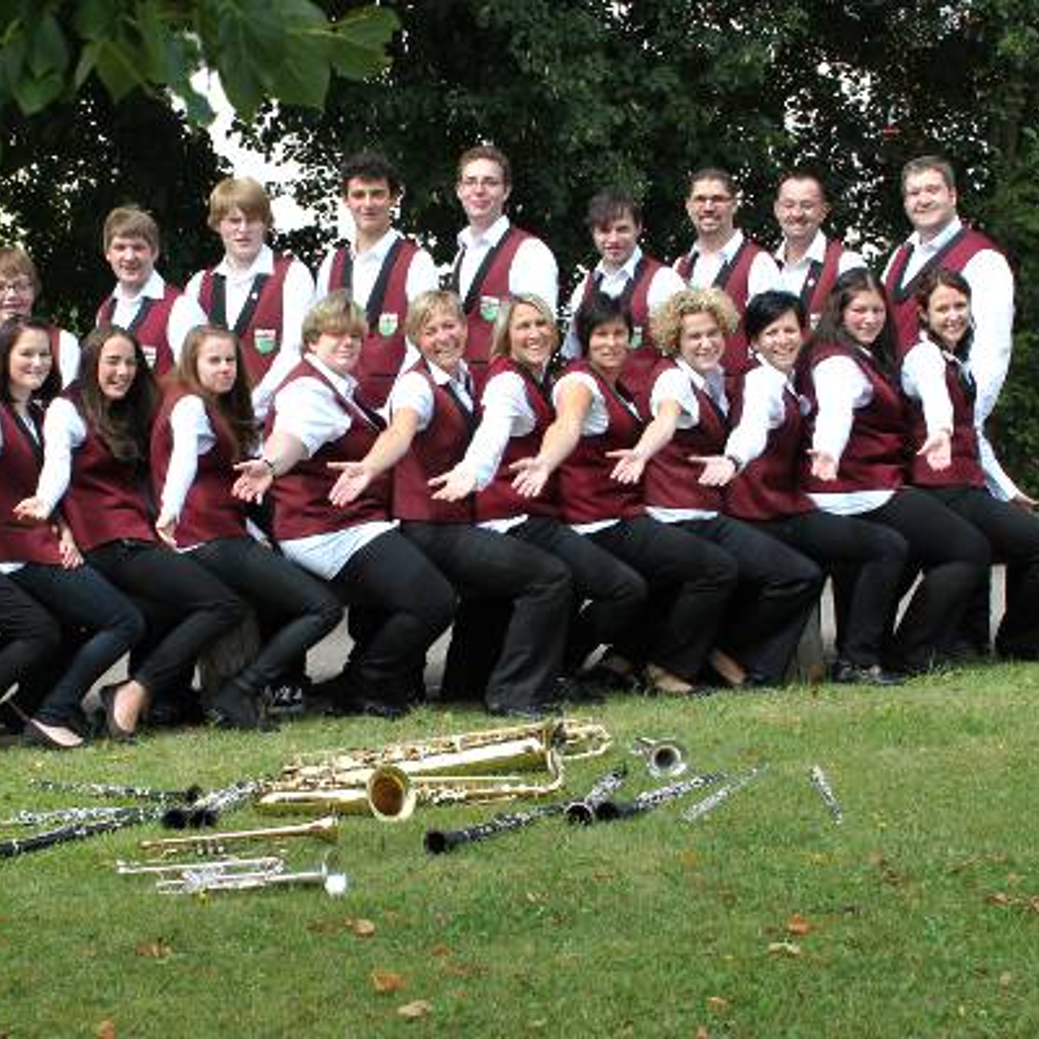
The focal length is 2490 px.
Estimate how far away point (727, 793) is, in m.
7.504
